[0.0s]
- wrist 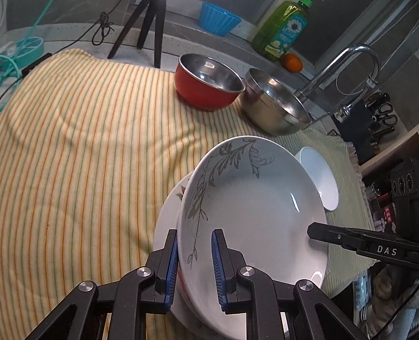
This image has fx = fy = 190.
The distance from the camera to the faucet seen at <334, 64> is 32.1 cm.
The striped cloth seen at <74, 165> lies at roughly 16.2 cm from the camera.
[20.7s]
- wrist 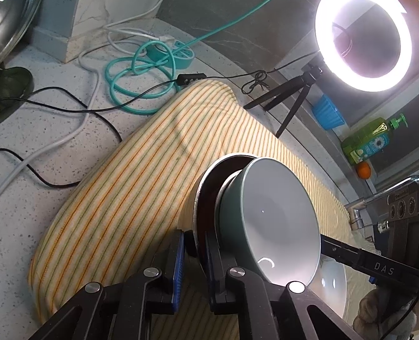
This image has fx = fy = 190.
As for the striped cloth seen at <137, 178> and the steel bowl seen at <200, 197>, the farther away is the striped cloth.
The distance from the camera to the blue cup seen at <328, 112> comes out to 46.4 cm.
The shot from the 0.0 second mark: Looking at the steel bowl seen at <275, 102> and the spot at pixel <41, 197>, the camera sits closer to the spot at pixel <41, 197>.
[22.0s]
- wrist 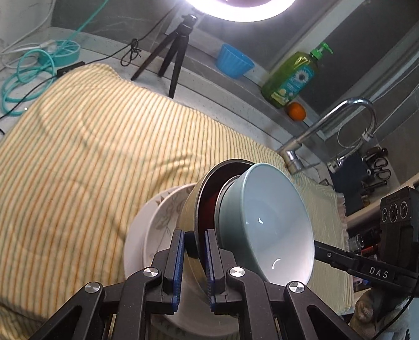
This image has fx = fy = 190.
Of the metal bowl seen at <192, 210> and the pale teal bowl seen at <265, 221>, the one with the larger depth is the pale teal bowl.
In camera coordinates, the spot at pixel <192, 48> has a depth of 50.8 cm.
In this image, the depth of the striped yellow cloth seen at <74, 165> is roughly 20.1 cm.
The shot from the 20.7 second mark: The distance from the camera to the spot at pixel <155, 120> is 23.2 cm.
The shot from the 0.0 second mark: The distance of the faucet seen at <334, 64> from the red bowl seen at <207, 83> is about 33.0 cm.
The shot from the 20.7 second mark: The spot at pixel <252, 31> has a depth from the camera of 38.2 cm.
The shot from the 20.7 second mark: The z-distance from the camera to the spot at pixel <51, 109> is 19.2 cm.
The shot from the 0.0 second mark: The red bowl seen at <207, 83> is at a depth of 23.2 cm.
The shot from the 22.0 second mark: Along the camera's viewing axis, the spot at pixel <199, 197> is 12.7 cm out.
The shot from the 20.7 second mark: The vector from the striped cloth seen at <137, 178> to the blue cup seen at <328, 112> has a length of 53.2 cm.
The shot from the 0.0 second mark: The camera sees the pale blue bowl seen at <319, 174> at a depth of 29.8 cm.
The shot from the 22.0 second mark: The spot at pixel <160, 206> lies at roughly 18.0 cm from the camera.
